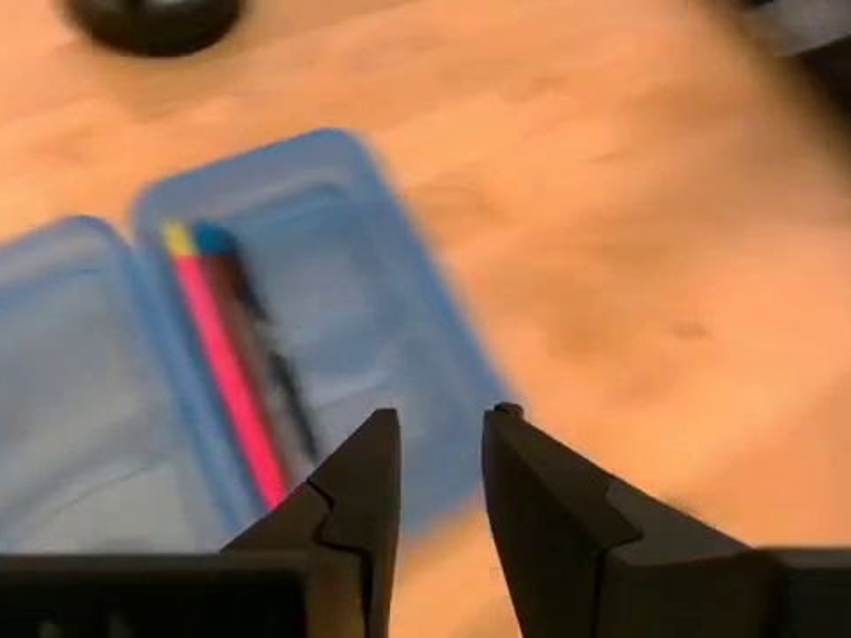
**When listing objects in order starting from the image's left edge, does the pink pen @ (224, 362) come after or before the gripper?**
before

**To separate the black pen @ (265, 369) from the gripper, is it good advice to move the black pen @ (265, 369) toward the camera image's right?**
no

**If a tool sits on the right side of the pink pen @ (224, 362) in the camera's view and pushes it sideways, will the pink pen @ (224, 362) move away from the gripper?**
yes

